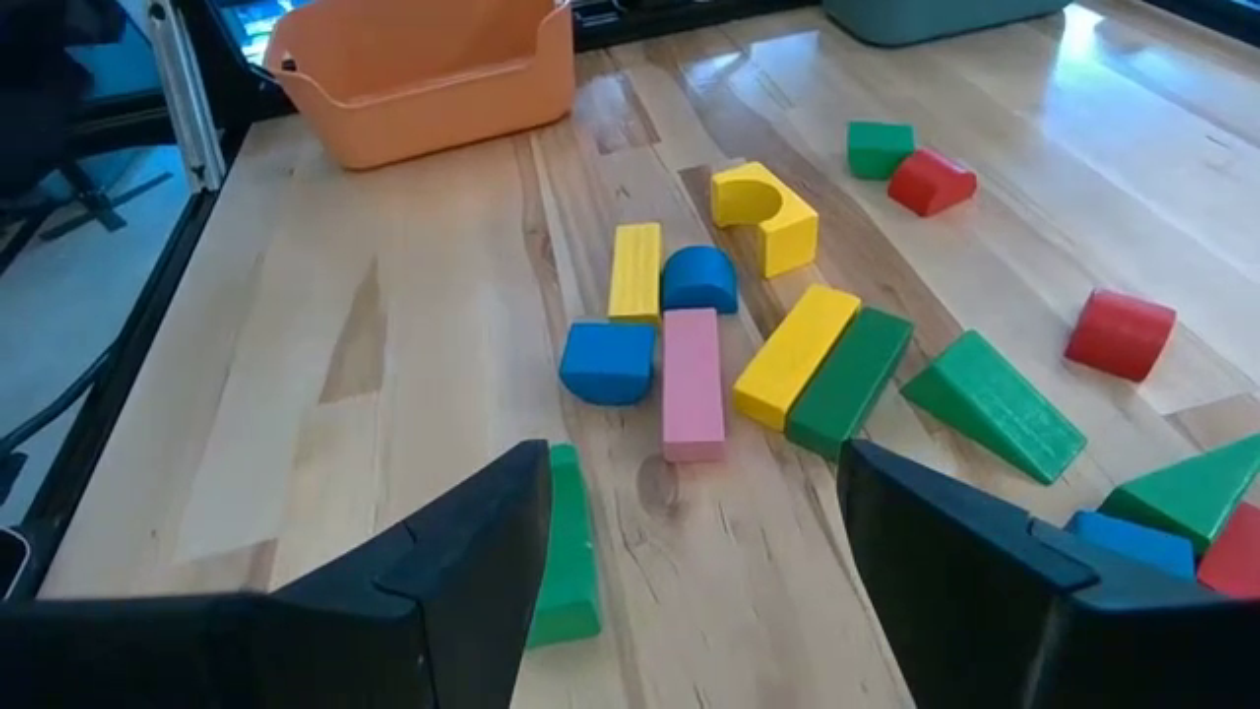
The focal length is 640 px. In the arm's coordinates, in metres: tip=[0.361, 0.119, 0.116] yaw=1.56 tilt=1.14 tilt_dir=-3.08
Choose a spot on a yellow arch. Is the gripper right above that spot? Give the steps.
Yellow arch: pixel (764, 213)
Spot straight below the gripper: (733, 695)
Error right in the image ≈ 0.038 m
Error up in the image ≈ 0.233 m
Image right, in the arm's axes = (cos(yaw), sin(yaw)) = (cos(1.56), sin(1.56)) = (0.011, 1.000)
Image up, in the arm's axes = (-sin(yaw), cos(yaw)) = (-1.000, 0.011)
Move = error right × image right + error up × image up = 0.038 × (0.011, 1.000) + 0.233 × (-1.000, 0.011) = (-0.233, 0.041) m
Target = tip + move = (0.361, 0.119) + (-0.233, 0.041) = (0.128, 0.160) m
Distance to move = √((-0.233)² + 0.041²) = 0.237 m
Lined up (within 0.02 m)? 0.237 ≥ 0.02, so no
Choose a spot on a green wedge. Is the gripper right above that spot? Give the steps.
Green wedge: pixel (997, 404)
Spot straight below the gripper: (733, 695)
Error right in the image ≈ 0.109 m
Error up in the image ≈ 0.094 m
Image right, in the arm's axes = (cos(yaw), sin(yaw)) = (cos(1.56), sin(1.56)) = (0.011, 1.000)
Image up, in the arm's axes = (-sin(yaw), cos(yaw)) = (-1.000, 0.011)
Move = error right × image right + error up × image up = 0.109 × (0.011, 1.000) + 0.094 × (-1.000, 0.011) = (-0.093, 0.110) m
Target = tip + move = (0.361, 0.119) + (-0.093, 0.110) = (0.268, 0.229) m
Distance to move = √((-0.093)² + 0.110²) = 0.144 m
Lined up (within 0.02 m)? 0.144 ≥ 0.02, so no
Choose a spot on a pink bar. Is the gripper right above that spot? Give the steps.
Pink bar: pixel (690, 385)
Spot straight below the gripper: (733, 695)
Error right in the image ≈ -0.007 m
Error up in the image ≈ 0.116 m
Image right, in the arm's axes = (cos(yaw), sin(yaw)) = (cos(1.56), sin(1.56)) = (0.011, 1.000)
Image up, in the arm's axes = (-sin(yaw), cos(yaw)) = (-1.000, 0.011)
Move = error right × image right + error up × image up = -0.007 × (0.011, 1.000) + 0.116 × (-1.000, 0.011) = (-0.116, -0.006) m
Target = tip + move = (0.361, 0.119) + (-0.116, -0.006) = (0.245, 0.113) m
Distance to move = √((-0.116)² + (-0.006)²) = 0.116 m
Lined up (within 0.02 m)? 0.116 ≥ 0.02, so no
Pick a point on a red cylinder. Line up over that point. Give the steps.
Red cylinder: pixel (1121, 331)
Spot straight below the gripper: (733, 695)
Error right in the image ≈ 0.169 m
Error up in the image ≈ 0.125 m
Image right, in the arm's axes = (cos(yaw), sin(yaw)) = (cos(1.56), sin(1.56)) = (0.011, 1.000)
Image up, in the arm's axes = (-sin(yaw), cos(yaw)) = (-1.000, 0.011)
Move = error right × image right + error up × image up = 0.169 × (0.011, 1.000) + 0.125 × (-1.000, 0.011) = (-0.123, 0.170) m
Target = tip + move = (0.361, 0.119) + (-0.123, 0.170) = (0.238, 0.289) m
Distance to move = √((-0.123)² + 0.170²) = 0.210 m
Lined up before the move (within 0.02 m)? 0.210 ≥ 0.02, so no
